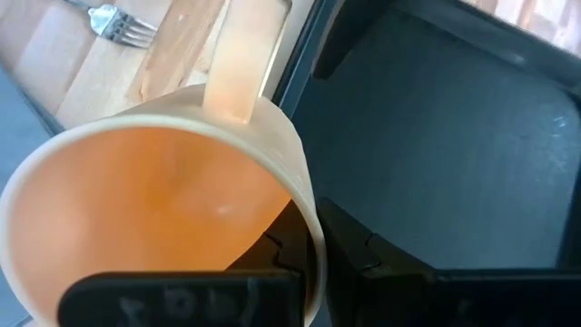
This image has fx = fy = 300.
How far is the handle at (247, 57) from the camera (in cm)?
6.8
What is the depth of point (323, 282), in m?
0.079
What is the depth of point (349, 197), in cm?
27.1
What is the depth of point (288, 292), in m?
0.035
